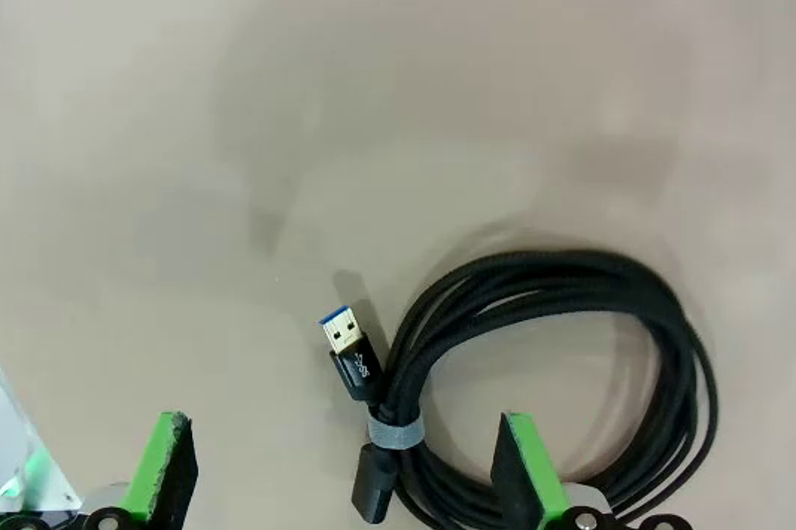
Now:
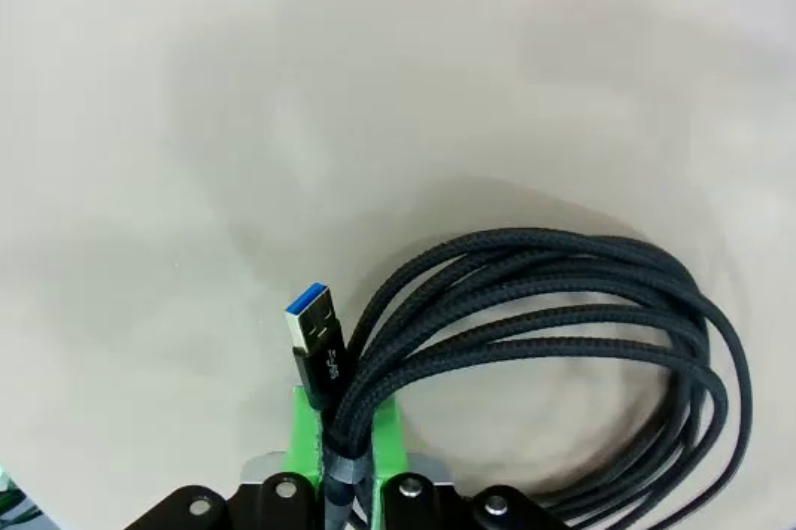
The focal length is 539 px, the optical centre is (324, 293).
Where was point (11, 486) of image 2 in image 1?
[25, 505]
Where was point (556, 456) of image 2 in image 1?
[563, 454]
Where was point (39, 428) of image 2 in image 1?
[106, 417]
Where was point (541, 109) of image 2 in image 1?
[556, 161]
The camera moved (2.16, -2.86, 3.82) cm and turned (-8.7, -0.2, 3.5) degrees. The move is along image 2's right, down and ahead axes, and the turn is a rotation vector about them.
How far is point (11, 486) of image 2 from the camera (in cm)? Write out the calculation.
Match in image 1: (25, 505)
Lens distortion: too large to triangulate
Depth by eye ≈ 44.2 cm
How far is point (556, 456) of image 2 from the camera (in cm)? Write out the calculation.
Match in image 1: (563, 454)
Lens distortion: too large to triangulate
Depth by eye ≈ 17.5 cm
